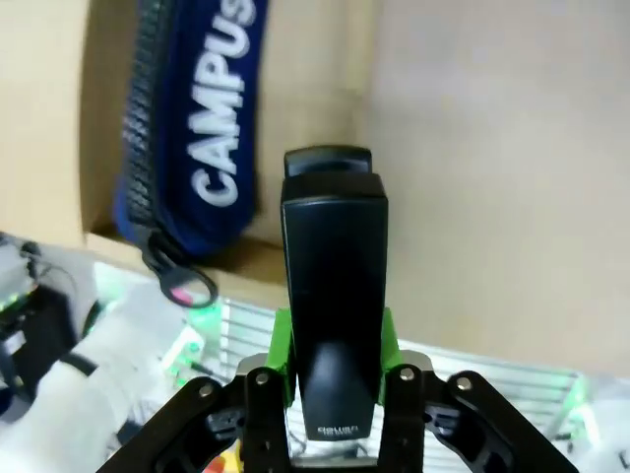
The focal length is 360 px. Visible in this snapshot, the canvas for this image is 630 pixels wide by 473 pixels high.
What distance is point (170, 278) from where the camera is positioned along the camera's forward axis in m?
0.218

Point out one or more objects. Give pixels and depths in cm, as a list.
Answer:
- stapler [333, 252]: 9.4 cm
- pouch [202, 127]: 22.0 cm
- box wall [366, 90]: 24.4 cm

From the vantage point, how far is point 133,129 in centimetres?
16.9

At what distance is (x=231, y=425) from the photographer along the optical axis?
0.096m

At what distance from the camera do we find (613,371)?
287mm

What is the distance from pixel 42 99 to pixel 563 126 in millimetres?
398

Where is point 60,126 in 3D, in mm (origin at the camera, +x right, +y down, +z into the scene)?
(-184, -85, 203)

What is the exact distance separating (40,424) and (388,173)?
39.9 cm

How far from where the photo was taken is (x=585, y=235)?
24.8 centimetres

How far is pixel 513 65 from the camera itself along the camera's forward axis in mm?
216

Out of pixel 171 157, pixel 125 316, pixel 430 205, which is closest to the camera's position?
pixel 171 157

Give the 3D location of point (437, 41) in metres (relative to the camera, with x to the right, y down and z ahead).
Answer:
(0.089, -0.147, 0.222)

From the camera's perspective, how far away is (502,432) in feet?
0.255

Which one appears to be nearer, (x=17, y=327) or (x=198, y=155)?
(x=198, y=155)

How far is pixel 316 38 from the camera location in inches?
9.29

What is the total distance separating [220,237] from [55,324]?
6.585ft

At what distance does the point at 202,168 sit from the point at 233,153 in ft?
0.097

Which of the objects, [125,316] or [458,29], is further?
[125,316]
